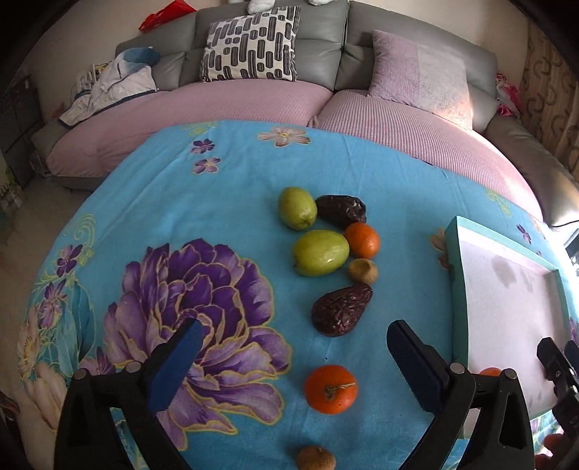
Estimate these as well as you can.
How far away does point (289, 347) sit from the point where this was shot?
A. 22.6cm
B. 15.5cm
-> B.
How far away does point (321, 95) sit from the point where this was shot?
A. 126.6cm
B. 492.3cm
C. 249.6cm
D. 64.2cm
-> D.
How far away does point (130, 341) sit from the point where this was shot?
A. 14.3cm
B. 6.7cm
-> A.
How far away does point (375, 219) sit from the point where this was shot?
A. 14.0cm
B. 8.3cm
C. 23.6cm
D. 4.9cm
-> C.
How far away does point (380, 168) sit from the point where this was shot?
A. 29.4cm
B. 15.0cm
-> A.
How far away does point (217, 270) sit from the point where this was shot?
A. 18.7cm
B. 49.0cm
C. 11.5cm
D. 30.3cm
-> A.
